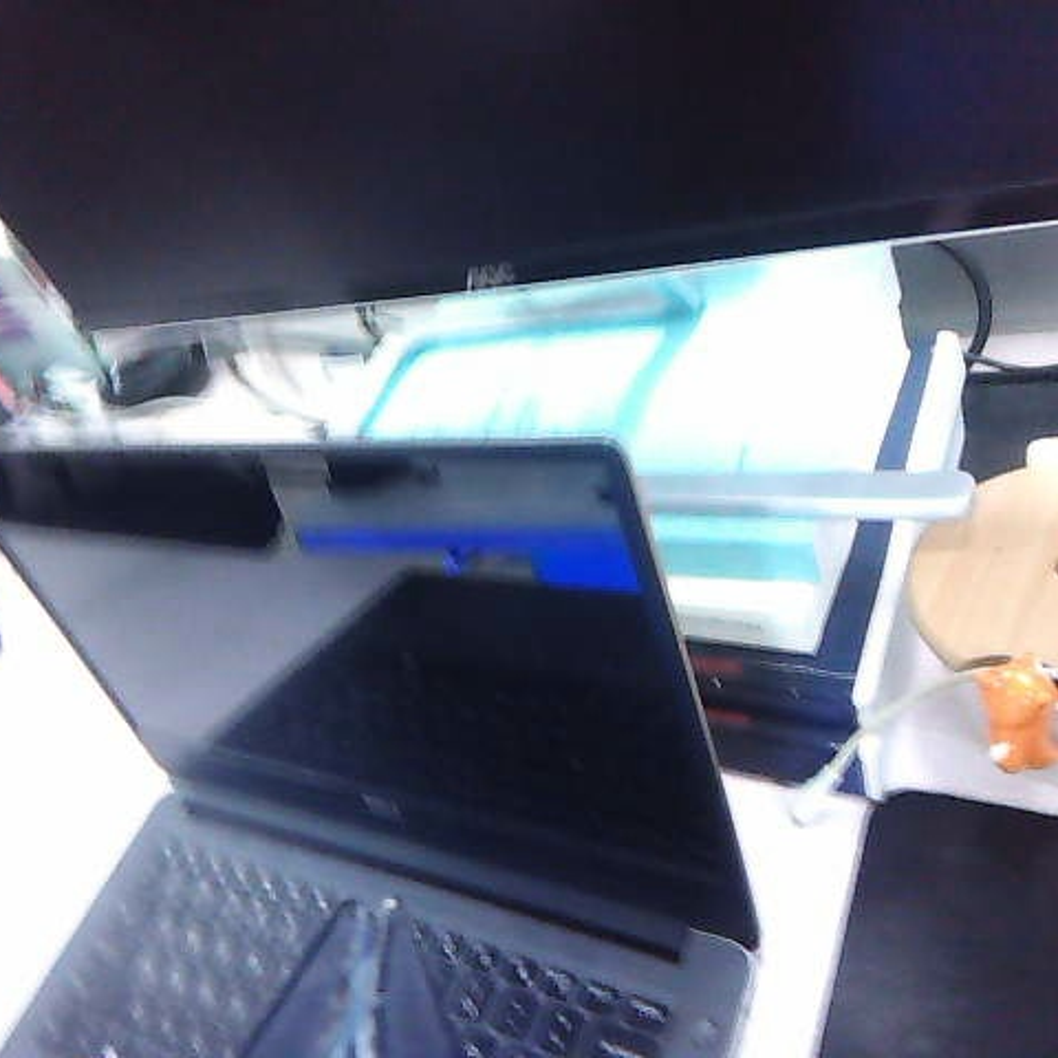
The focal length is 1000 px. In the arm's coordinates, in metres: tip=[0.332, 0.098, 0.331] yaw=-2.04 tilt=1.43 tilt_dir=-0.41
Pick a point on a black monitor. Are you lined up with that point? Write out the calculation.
Black monitor: pixel (192, 159)
Where the gripper would land if lowered vertically: below the image
Error right in the image ~ -0.133 m
Error up in the image ~ 0.366 m
Image right, in the arm's axes = (cos(yaw), sin(yaw)) = (cos(-2.04), sin(-2.04)) = (-0.452, -0.892)
Image up, in the arm's axes = (-sin(yaw), cos(yaw)) = (0.892, -0.452)
Move = error right * image right + error up * image up = -0.133 * (-0.452, -0.892) + 0.366 * (0.892, -0.452) = (0.387, -0.047) m
New position = tip + move = (0.332, 0.098) + (0.387, -0.047) = (0.719, 0.051) m
Distance to move = sqrt(0.387**2 + (-0.047)**2) = 0.390 m
Lined up (within 0.02 m)? 0.390 >= 0.02, so no
